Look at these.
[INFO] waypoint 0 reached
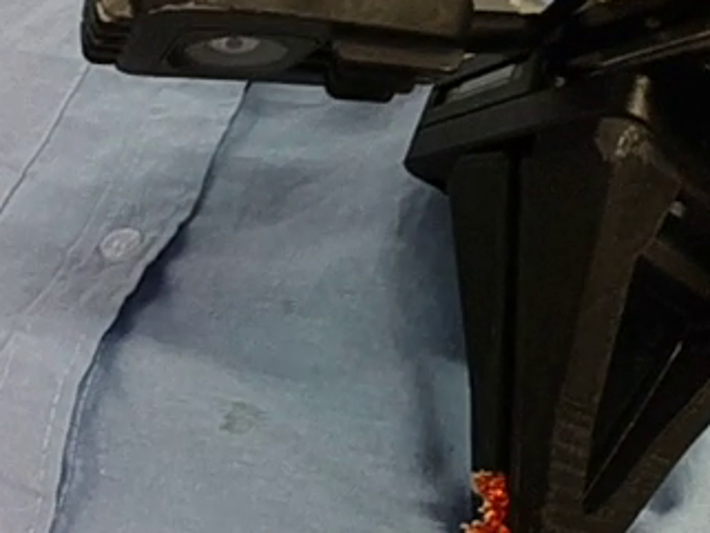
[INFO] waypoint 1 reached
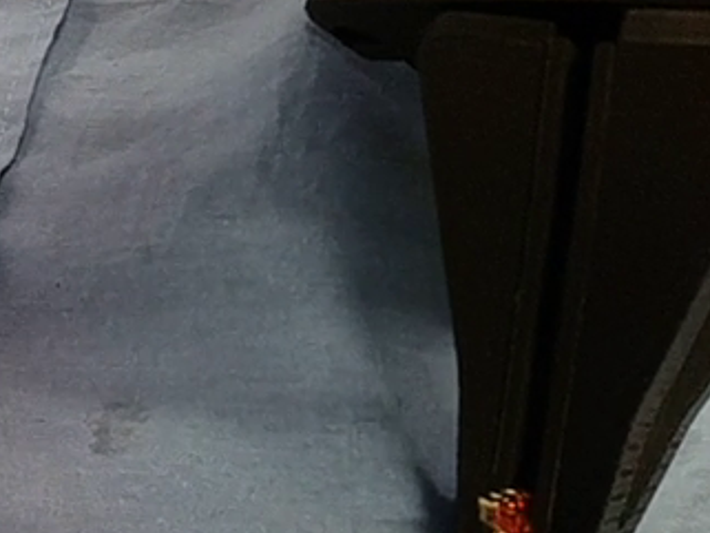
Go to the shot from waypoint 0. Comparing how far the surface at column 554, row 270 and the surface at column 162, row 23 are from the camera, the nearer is the surface at column 162, row 23.
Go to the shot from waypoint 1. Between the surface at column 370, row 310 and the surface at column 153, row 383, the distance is 1.6 inches.
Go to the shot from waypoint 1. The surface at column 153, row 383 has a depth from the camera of 5.2 inches.
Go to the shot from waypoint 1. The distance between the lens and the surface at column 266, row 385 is 5.1 inches.
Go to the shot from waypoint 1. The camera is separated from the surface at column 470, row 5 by 3.6 inches.
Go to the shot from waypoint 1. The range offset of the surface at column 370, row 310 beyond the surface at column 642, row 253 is 2.2 inches.
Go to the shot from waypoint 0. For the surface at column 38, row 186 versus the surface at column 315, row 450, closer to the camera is the surface at column 315, row 450.
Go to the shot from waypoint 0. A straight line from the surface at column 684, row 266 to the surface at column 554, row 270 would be 1.1 inches long.
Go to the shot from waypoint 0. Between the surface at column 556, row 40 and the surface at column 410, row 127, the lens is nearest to the surface at column 556, row 40.
